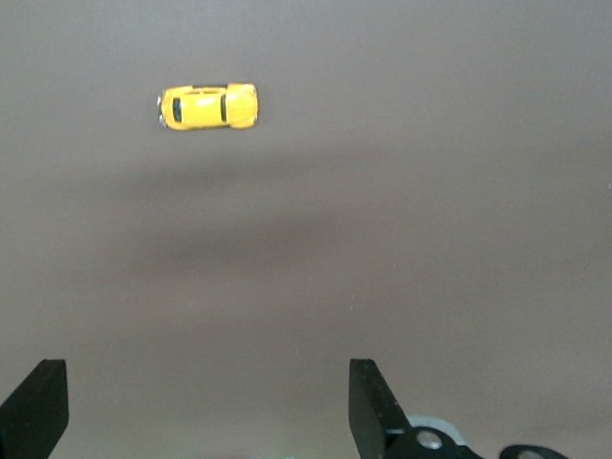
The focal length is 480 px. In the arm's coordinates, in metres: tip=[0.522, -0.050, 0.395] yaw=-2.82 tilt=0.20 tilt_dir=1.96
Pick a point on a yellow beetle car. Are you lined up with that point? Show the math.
Yellow beetle car: pixel (188, 107)
Spot straight below the gripper: (225, 142)
Gap right in the picture ≈ -0.038 m
Gap up in the picture ≈ 0.043 m
Picture right, in the arm's axes = (cos(yaw), sin(yaw)) = (cos(-2.82), sin(-2.82)) = (-0.949, -0.316)
Picture up, in the arm's axes = (-sin(yaw), cos(yaw)) = (0.316, -0.949)
Move = gap right × picture right + gap up × picture up = -0.038 × (-0.949, -0.316) + 0.043 × (0.316, -0.949) = (0.050, -0.029) m
New position = tip + move = (0.522, -0.050) + (0.050, -0.029) = (0.572, -0.079) m
Length of the move = √(0.050² + (-0.029)²) = 0.058 m
Lined up (within 0.02 m)? 0.058 ≥ 0.02, so no
